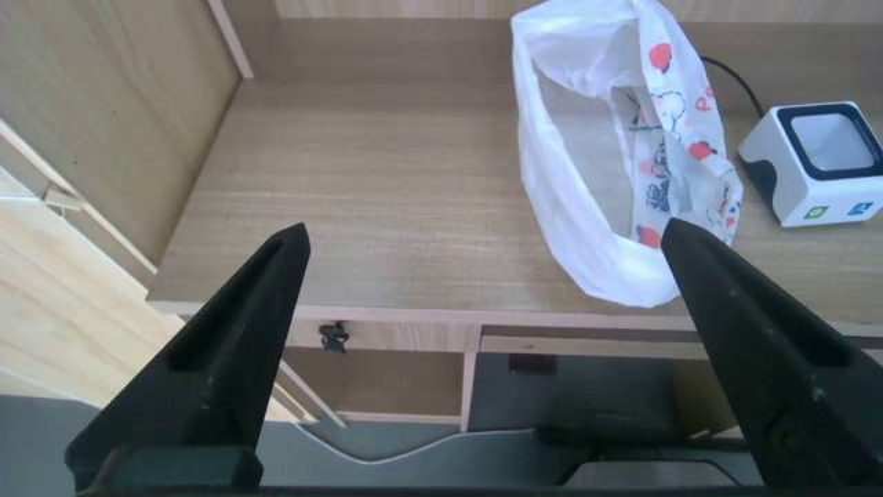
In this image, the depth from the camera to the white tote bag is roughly 20.2 inches.
